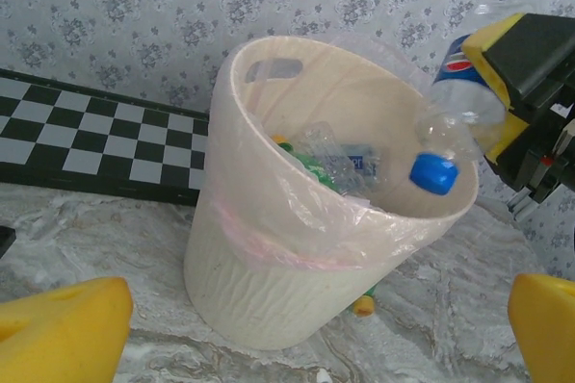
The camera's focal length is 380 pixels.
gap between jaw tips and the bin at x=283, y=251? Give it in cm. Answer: roughly 21.4 cm
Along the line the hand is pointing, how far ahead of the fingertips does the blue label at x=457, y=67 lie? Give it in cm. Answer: roughly 18.2 cm
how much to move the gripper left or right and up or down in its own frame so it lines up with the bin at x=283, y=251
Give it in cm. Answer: left 2.7 cm, down 12.8 cm
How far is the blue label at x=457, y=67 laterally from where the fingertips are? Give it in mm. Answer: right 92 mm
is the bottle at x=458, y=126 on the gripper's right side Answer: yes
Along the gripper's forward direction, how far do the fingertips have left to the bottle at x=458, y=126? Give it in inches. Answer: roughly 6.5 in
